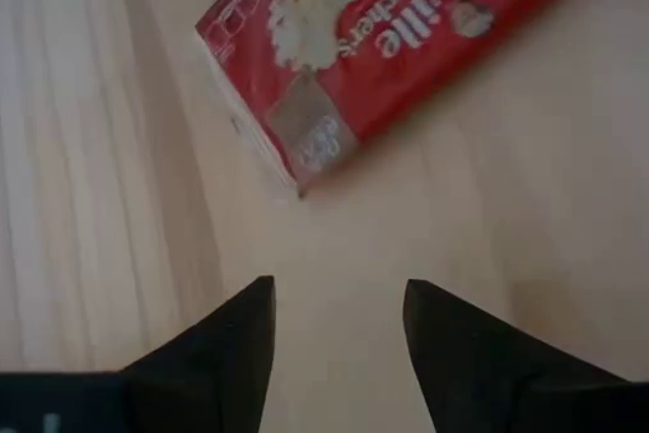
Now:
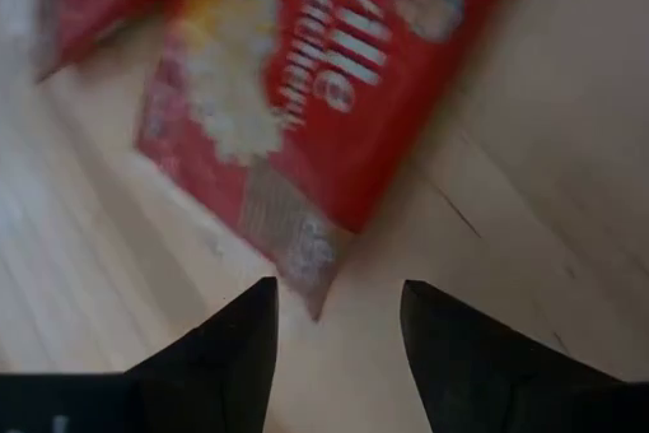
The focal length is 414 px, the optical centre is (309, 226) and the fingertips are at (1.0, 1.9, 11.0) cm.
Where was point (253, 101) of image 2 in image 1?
[324, 28]
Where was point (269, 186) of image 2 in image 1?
[306, 92]
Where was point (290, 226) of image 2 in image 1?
[310, 124]
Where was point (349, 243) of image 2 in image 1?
[354, 150]
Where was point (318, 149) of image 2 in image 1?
[360, 77]
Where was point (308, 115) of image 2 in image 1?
[361, 52]
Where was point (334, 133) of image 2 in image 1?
[381, 68]
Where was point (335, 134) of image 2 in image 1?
[382, 69]
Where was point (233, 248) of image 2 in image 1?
[248, 130]
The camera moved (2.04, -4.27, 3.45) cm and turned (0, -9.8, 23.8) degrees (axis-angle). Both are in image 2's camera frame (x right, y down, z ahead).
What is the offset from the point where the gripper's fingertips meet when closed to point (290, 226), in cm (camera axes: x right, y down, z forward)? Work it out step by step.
Same point in image 1: (310, 124)
Lens distortion: small
With the camera's turn undone = (310, 124) rotated by (0, 9.8, -23.8) degrees = (338, 117)
Shift in y = 117 - 226 = -109 px
Pixels from centre = 117 - 226 = -109 px
Depth = (focal length * move down - pixels from centre * move ahead) / shift = (414 * (-4.27) - (-109) * 3.45) / (-109) = (-1767.78 - (-376.05)) / (-109) = -1391.73 / (-109) = 12.8 cm
Right of the camera = (x - centre x) * depth / focal length = (290 - 309) * 12.8 / 414 = -0.6 cm
Down from the camera = (y - centre y) * depth / focal length = (226 - 226) * 12.8 / 414 = 0.0 cm
Offset = (right, down, depth) - fingertips = (-0.6, 0.0, 12.8) - (1.0, 1.9, 11.0) = (-1.6, -1.9, 1.8) cm
Between the fingers? no
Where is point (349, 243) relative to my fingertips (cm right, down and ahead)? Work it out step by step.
Same point in image 1: (354, 150)
Lens distortion: small
With the camera's turn undone = (354, 150) rotated by (0, 9.8, -23.8) degrees = (390, 121)
Shift in y = 121 - 243 = -122 px
Pixels from centre = 121 - 226 = -105 px
Depth = (focal length * move down - pixels from centre * move ahead) / shift = (414 * (-4.27) - (-105) * 3.45) / (-122) = (-1767.78 - (-362.25)) / (-122) = -1405.53 / (-122) = 11.5 cm
Right of the camera = (x - centre x) * depth / focal length = (349 - 309) * 11.5 / 414 = 1.1 cm
Down from the camera = (y - centre y) * depth / focal length = (243 - 226) * 11.5 / 414 = 0.5 cm
Offset = (right, down, depth) - fingertips = (1.1, 0.5, 11.5) - (1.0, 1.9, 11.0) = (0.1, -1.4, 0.5) cm
Between the fingers? maybe
